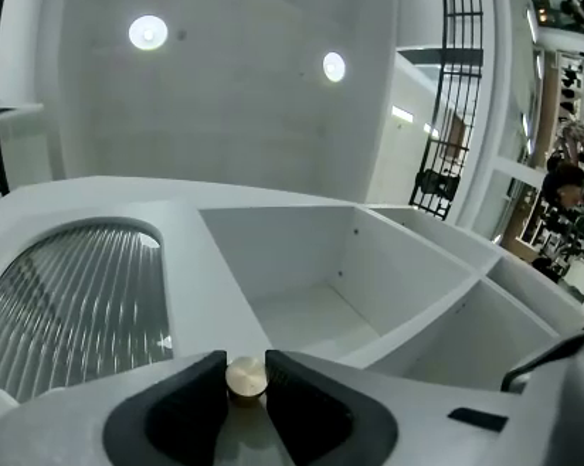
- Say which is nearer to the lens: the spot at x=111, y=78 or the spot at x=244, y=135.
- The spot at x=111, y=78
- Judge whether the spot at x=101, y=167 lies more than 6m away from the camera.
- No
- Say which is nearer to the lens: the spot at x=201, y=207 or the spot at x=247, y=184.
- The spot at x=201, y=207
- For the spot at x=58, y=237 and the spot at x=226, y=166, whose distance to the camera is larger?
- The spot at x=226, y=166
